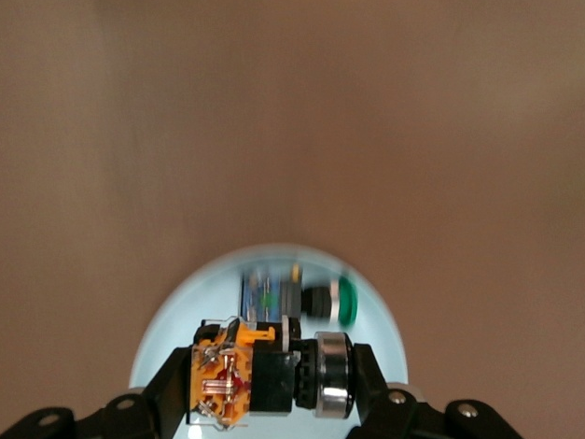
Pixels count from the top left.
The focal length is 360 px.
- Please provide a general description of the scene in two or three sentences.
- Two black gripper fingers hold a push-button-style electrical component with an orange body and a silver-rimmed end. Behind it, a similar component with a green end rests on a pale blue plate. The rest of the view is a plain brown surface.
- which is deeper the light blue plate at pixel <167, 318> or the orange switch at pixel <223, 374>
- the light blue plate
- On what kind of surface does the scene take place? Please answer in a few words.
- A plain brown surface.
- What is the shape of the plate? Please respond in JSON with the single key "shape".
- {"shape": "round"}
